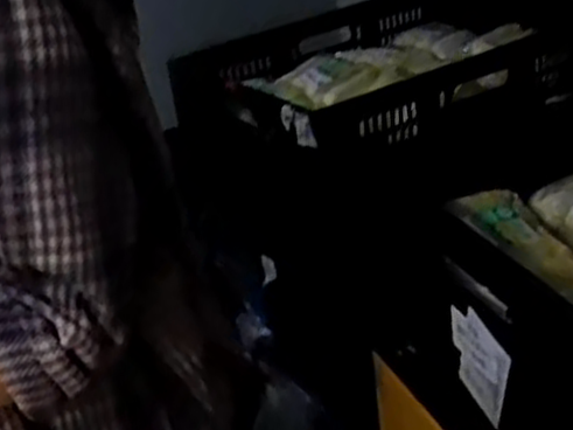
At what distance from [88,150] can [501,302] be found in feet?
1.014

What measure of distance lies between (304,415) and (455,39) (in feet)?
1.935

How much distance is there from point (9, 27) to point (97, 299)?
0.193m

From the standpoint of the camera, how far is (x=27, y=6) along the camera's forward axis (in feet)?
1.934

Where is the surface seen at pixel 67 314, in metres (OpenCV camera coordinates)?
(-0.154, 0.070, 0.648)

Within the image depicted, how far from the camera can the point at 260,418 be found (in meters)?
1.423

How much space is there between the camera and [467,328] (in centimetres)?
72.0

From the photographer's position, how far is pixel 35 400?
642 millimetres

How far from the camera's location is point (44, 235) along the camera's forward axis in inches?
24.20

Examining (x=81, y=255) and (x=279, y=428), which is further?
(x=279, y=428)

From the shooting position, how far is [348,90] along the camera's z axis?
1.277m

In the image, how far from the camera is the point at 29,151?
0.601 meters

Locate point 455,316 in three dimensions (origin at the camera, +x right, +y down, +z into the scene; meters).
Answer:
(0.136, 0.081, 0.734)

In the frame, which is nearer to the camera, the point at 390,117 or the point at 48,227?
the point at 48,227

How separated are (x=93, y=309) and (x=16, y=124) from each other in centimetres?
14.1

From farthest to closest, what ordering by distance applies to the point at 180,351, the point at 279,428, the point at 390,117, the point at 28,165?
the point at 279,428, the point at 390,117, the point at 180,351, the point at 28,165

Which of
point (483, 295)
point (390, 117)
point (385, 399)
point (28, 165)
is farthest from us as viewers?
point (390, 117)

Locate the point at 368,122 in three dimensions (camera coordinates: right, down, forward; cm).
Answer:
(9.8, -11.2, 109.9)

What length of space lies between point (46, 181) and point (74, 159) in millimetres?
27

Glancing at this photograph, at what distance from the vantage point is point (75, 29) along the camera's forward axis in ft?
2.048

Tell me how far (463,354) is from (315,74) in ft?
2.155

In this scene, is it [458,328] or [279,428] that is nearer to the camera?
[458,328]

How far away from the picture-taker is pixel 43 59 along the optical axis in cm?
59.7
